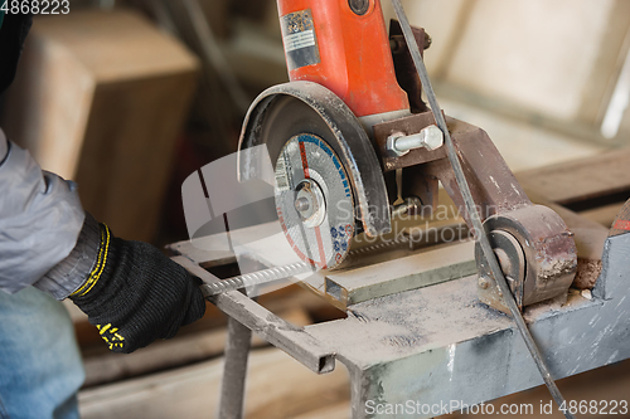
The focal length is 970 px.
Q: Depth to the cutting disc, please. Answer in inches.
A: 42.9 inches
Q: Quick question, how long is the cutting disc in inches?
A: 6.1 inches
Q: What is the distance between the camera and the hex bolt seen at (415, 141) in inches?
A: 39.8 inches
